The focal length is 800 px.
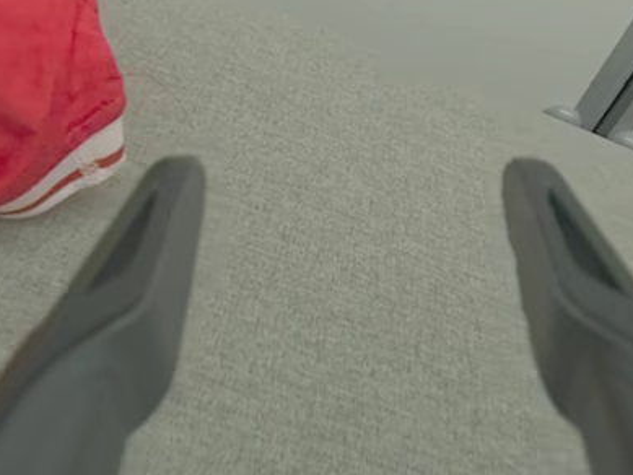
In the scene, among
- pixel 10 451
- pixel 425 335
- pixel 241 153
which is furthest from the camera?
pixel 241 153

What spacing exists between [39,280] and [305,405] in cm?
8.4

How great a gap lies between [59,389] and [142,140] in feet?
0.750

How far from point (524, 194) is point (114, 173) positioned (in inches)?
8.01

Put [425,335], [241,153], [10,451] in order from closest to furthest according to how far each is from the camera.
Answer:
[10,451] < [425,335] < [241,153]

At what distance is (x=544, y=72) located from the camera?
72.7cm

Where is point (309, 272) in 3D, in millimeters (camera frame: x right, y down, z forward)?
(-2, 12, 274)

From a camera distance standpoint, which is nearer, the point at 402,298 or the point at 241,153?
the point at 402,298

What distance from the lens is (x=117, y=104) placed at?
0.766ft

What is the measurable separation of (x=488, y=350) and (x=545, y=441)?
3.5 cm

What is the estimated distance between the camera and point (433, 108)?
393 millimetres

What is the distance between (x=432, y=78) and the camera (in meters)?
0.419

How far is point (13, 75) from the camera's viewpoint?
215 mm

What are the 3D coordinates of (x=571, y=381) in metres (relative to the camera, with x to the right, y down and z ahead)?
(0.026, 0.015, 0.082)

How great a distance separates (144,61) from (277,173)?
8.2 centimetres

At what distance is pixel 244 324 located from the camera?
0.250 meters

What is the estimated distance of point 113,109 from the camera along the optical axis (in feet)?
0.765

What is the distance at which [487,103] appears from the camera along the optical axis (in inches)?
16.47

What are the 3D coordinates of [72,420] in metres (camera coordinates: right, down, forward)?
(-0.021, 0.016, 0.074)

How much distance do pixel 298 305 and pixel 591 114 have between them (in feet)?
1.874

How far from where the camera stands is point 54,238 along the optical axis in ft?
0.820
